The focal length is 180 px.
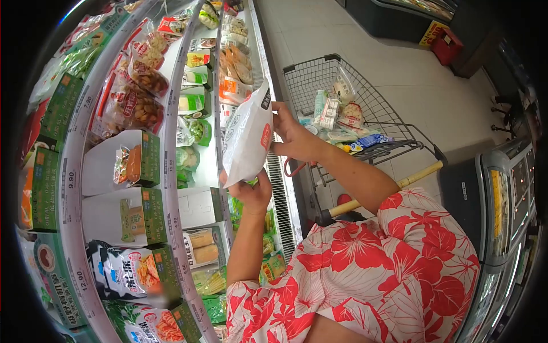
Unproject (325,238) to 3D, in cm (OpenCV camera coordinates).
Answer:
(10.9, 14.1, 39.5)

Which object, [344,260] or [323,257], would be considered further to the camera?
[323,257]

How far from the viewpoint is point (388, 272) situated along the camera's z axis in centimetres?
16.8

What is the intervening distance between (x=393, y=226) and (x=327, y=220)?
0.25 metres

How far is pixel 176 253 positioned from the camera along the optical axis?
347 millimetres

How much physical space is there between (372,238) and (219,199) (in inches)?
21.99

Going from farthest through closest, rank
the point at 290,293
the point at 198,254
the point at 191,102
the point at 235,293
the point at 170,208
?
the point at 191,102
the point at 198,254
the point at 170,208
the point at 235,293
the point at 290,293

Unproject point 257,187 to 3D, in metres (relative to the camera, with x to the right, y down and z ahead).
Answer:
(-0.043, 0.014, 0.332)

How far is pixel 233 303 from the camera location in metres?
0.29

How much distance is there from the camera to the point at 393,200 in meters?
0.27

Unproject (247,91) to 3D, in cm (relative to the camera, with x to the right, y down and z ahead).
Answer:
(-20.9, -56.6, 102.0)

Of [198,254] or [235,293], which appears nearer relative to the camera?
[235,293]

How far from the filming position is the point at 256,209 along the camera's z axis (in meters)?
0.35

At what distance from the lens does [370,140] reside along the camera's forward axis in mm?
732

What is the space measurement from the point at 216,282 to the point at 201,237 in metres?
0.23

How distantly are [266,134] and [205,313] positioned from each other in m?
0.48

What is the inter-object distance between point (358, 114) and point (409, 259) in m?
0.88

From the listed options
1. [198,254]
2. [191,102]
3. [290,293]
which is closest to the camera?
[290,293]

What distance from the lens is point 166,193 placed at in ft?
1.20

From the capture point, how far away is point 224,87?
918 mm

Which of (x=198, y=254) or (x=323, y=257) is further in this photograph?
(x=198, y=254)

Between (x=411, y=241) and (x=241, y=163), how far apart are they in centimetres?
25.3

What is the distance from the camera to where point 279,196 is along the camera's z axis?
1018 mm
